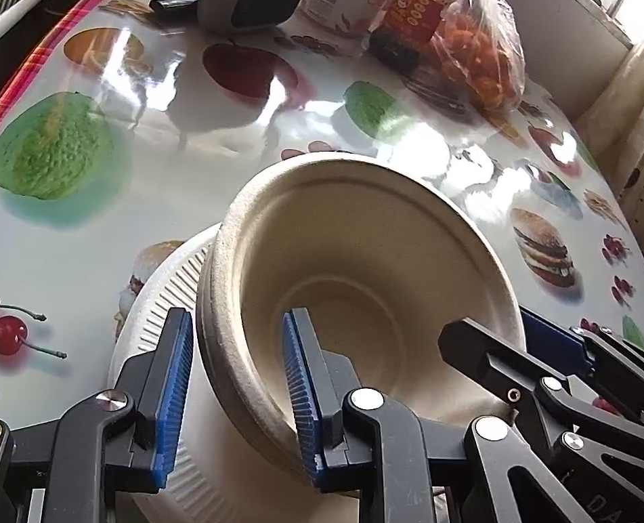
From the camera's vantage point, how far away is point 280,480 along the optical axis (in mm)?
150

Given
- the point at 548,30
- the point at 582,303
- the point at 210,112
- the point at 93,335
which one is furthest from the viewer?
the point at 548,30

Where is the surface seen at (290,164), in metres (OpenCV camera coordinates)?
(-0.011, -0.035, 0.150)

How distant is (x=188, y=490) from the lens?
129 millimetres

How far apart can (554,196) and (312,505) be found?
430 millimetres

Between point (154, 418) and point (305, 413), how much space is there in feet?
0.103

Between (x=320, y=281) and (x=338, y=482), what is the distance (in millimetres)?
115

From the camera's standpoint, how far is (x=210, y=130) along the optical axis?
0.256 m

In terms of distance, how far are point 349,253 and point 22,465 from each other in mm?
151

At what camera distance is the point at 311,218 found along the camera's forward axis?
0.552ft

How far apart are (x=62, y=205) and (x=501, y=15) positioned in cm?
55.0

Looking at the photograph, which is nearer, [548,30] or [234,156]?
[234,156]

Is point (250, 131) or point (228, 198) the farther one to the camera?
point (250, 131)

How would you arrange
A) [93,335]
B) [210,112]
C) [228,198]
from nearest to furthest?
[93,335] → [228,198] → [210,112]

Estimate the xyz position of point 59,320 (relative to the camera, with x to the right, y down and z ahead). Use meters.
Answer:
(-0.114, 0.029, 0.158)

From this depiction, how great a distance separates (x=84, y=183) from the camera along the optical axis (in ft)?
0.643

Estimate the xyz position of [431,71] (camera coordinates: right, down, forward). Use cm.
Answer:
(14.3, -22.4, 46.2)

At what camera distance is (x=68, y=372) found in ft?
0.489

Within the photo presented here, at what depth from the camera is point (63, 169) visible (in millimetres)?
194

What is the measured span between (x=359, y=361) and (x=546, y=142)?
0.504m

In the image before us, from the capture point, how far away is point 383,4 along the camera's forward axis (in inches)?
15.76

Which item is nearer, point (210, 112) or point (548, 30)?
point (210, 112)

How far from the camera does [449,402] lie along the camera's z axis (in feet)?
0.541
